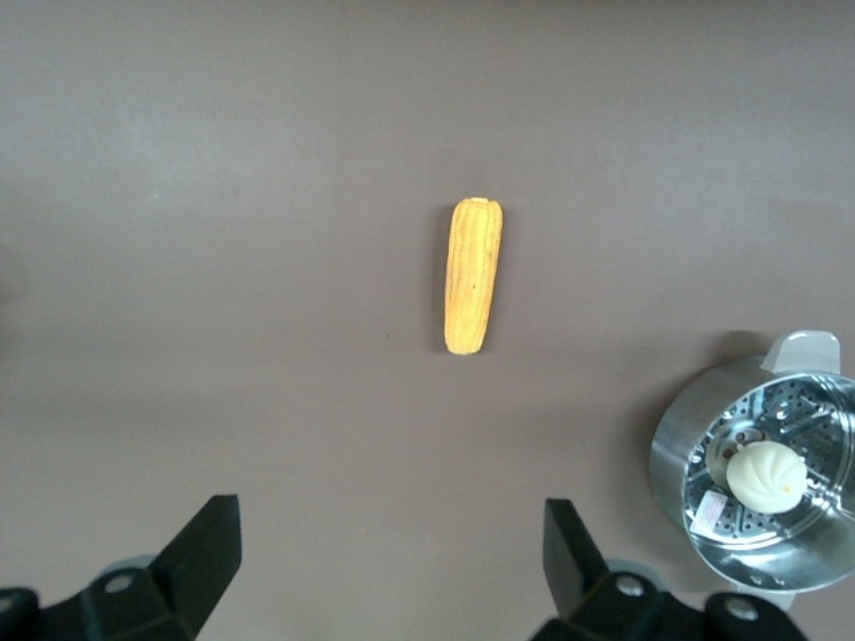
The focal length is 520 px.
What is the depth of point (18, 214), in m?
0.525
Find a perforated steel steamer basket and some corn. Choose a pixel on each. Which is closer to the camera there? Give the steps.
Perforated steel steamer basket: at (791, 399), depth ~ 57.5 cm
Corn: at (476, 221), depth ~ 49.6 cm
Depths: 49.6 < 57.5
Closer to the camera: corn
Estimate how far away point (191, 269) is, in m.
0.541
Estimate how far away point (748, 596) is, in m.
0.099
